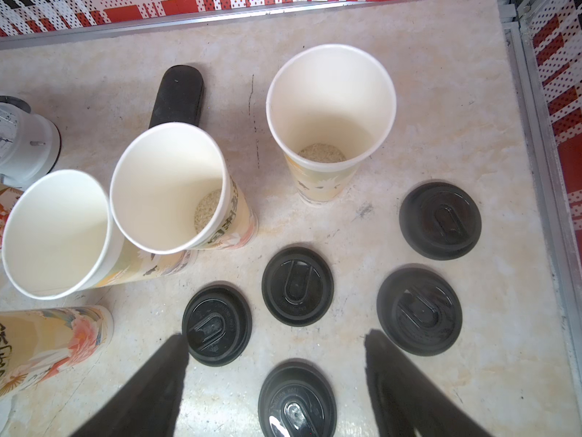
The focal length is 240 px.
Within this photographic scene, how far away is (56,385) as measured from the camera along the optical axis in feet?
1.008

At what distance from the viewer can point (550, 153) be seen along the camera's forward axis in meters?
0.366

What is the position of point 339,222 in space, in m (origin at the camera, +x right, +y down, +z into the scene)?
(0.063, 0.004, 0.330)

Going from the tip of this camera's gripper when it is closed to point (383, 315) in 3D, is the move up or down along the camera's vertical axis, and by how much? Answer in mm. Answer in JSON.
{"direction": "down", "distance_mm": 56}

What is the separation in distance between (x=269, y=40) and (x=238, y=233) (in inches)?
12.67

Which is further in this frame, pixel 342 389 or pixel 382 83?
pixel 342 389

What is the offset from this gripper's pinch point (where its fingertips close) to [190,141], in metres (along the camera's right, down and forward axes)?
(-0.073, -0.105, 0.090)

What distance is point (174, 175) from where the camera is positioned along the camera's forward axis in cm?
21.7

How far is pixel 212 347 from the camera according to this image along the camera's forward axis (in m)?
0.291

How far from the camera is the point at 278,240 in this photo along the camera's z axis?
0.329 metres

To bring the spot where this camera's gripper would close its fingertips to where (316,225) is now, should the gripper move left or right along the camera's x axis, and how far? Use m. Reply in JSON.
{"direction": "right", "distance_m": 0.039}

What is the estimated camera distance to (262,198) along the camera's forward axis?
1.120 ft

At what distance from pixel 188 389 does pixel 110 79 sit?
1.540 feet

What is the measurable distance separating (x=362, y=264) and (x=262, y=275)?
0.130m

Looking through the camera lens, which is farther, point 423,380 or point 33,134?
point 33,134

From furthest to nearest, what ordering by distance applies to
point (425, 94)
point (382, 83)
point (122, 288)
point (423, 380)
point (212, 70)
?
point (212, 70) > point (425, 94) > point (122, 288) > point (382, 83) > point (423, 380)

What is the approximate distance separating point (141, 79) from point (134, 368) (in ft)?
1.358

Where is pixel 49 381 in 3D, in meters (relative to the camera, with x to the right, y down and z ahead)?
(-0.328, 0.205, 0.309)

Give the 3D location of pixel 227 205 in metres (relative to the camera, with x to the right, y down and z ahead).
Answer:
(-0.047, -0.009, 0.175)

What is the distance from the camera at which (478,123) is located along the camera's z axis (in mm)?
345

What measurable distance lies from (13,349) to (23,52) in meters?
0.527

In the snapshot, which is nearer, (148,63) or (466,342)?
(466,342)

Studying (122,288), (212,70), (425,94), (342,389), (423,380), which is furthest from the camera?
(212,70)

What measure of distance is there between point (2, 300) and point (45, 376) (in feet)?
0.699

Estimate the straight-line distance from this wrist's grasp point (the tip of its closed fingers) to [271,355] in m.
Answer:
0.235

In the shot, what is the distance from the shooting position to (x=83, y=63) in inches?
15.93

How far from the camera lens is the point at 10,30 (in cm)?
45.1
